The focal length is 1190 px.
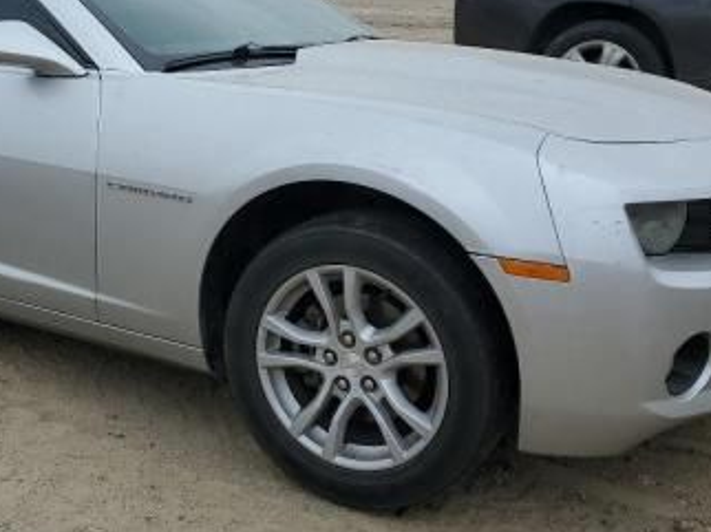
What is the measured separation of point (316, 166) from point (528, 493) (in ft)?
3.54

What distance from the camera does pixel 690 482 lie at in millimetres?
3430

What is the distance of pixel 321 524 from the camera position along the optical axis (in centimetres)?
310

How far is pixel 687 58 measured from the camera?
23.0ft

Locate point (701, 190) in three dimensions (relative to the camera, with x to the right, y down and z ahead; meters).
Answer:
(0.83, -0.18, 2.97)

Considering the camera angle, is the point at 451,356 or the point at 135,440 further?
the point at 135,440

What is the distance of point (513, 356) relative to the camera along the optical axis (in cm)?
294

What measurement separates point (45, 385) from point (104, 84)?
41.4 inches

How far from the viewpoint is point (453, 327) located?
2869mm

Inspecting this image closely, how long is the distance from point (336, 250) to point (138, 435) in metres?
0.98

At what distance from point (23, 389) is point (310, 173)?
1.38 m

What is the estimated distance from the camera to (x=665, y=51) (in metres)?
7.11

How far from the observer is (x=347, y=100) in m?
3.16

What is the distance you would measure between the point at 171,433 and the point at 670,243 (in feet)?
5.09

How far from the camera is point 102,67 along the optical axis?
11.3 ft

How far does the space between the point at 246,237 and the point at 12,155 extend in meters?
0.81

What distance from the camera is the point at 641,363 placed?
2832 mm

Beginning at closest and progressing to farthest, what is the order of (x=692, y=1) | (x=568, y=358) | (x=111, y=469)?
(x=568, y=358)
(x=111, y=469)
(x=692, y=1)

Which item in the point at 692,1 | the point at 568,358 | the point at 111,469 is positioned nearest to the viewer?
the point at 568,358

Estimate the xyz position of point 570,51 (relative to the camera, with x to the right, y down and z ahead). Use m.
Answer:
(1.27, -1.28, 7.20)

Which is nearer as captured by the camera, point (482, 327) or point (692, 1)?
point (482, 327)

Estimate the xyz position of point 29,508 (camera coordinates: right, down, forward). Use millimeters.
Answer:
(-852, 637, 3089)
